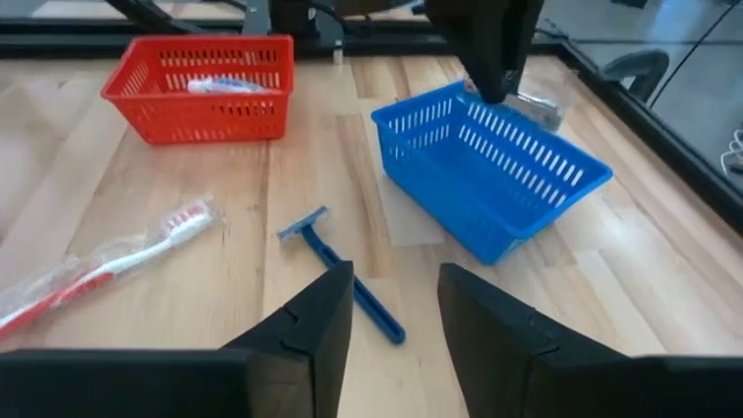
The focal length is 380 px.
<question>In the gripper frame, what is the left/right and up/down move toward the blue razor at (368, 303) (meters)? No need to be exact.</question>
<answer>Go 0.01 m to the left and 0.09 m down.</answer>
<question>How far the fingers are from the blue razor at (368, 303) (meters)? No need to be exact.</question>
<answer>0.14 m away.</answer>
